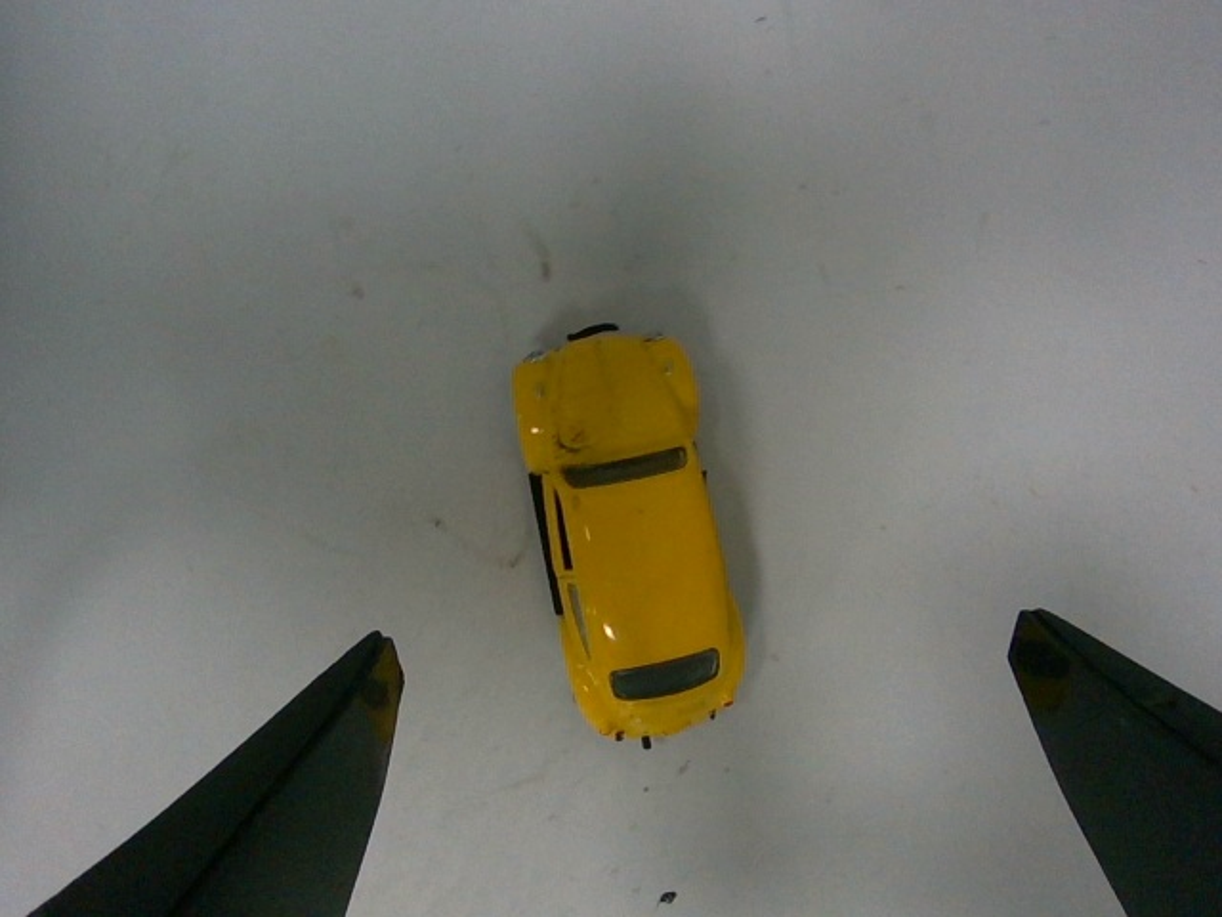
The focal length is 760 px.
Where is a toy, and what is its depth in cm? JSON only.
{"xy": [627, 556], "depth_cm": 16.7}
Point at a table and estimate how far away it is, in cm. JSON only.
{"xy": [230, 287], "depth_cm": 20.0}
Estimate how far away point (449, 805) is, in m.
0.195
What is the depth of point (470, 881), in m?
0.194
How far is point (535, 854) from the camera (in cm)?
19.9
